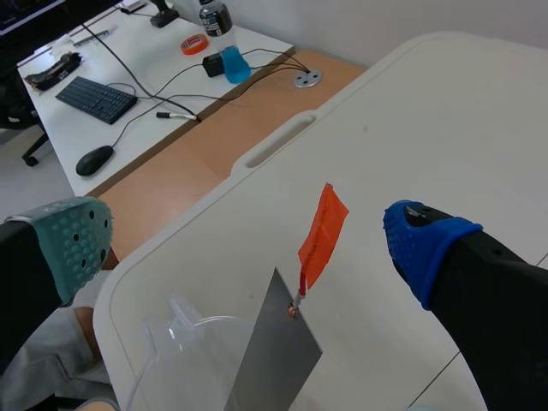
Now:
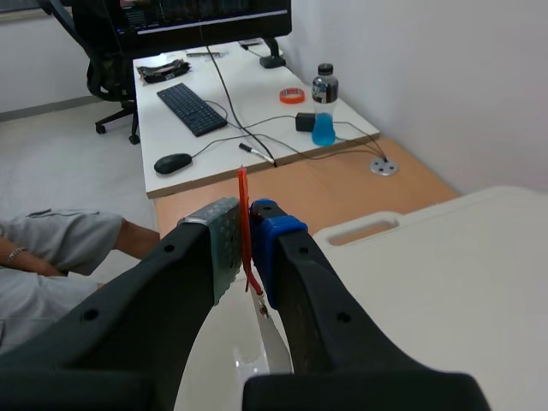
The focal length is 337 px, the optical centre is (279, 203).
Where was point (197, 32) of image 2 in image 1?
[65, 13]
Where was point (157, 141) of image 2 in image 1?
[72, 144]
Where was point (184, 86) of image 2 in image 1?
[81, 79]
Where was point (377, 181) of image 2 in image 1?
[304, 94]
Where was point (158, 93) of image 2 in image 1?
[57, 96]
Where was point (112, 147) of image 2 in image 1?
[50, 174]
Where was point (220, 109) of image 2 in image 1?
[126, 87]
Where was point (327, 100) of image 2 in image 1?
[222, 30]
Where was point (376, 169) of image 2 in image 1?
[300, 84]
